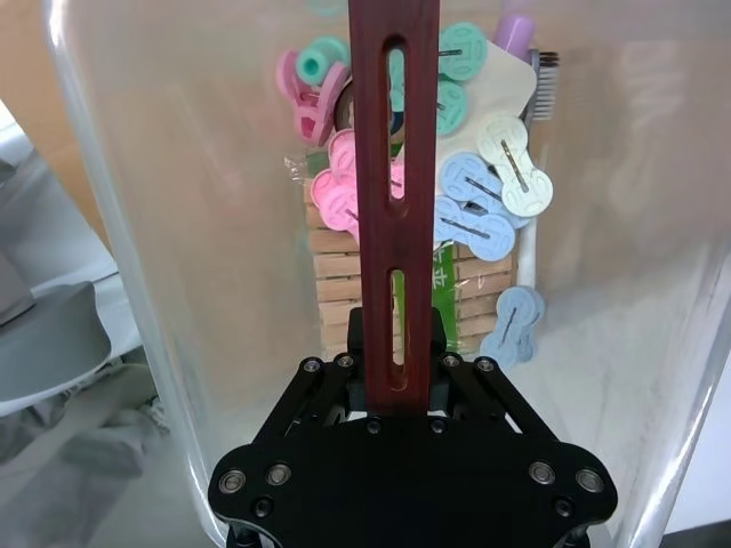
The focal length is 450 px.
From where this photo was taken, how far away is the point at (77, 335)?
Looks like 444 millimeters.
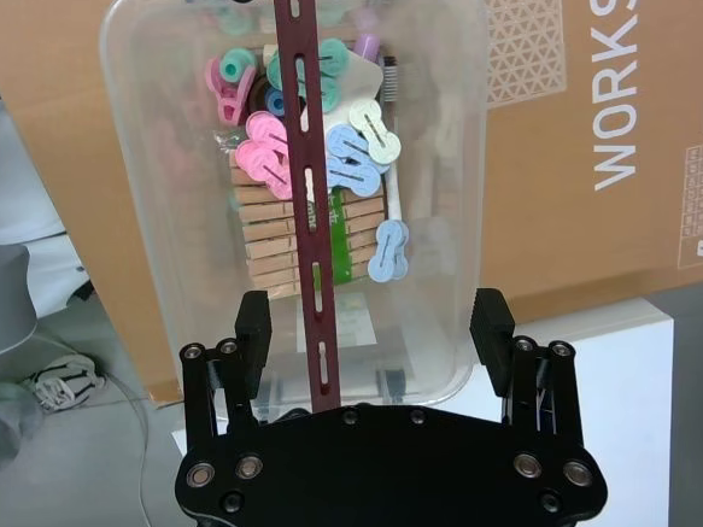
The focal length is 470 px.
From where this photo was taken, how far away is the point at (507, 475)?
Looks like 108 millimeters.
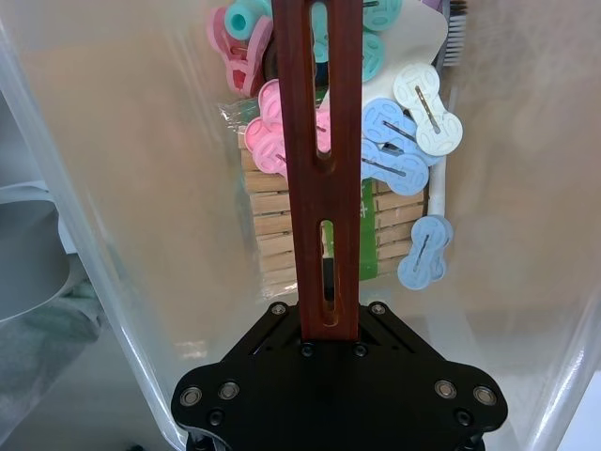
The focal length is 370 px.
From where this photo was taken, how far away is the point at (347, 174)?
Looks like 102 millimeters.
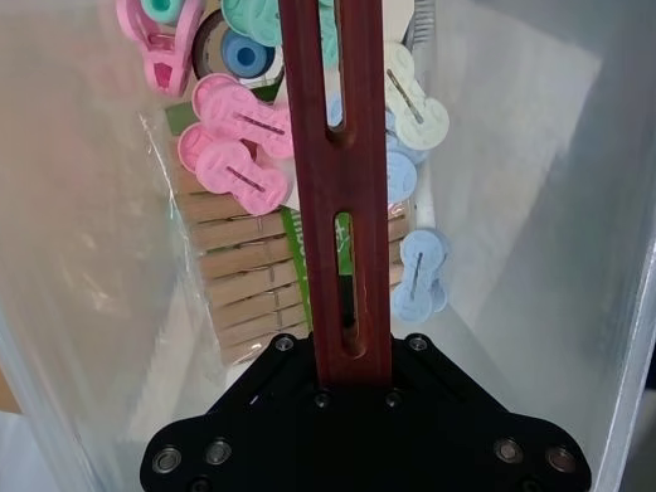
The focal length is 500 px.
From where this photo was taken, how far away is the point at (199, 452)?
Looks like 112 millimeters.
